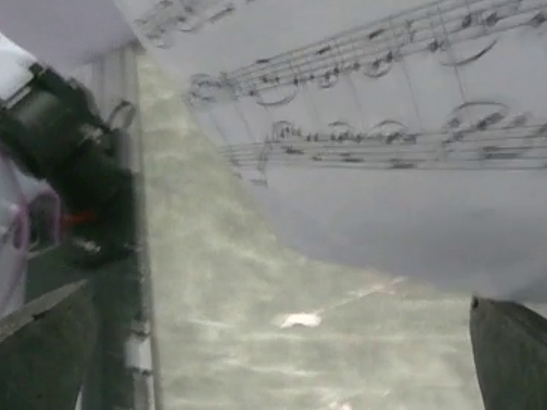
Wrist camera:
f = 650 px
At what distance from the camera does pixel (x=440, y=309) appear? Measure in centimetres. 45.5 cm
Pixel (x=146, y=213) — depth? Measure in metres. 0.647 m
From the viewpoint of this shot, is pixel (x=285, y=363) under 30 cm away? nope
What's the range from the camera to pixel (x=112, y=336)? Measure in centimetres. 55.1 cm
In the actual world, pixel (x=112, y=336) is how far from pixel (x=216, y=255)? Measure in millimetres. 111 mm
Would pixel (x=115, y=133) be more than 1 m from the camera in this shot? nope
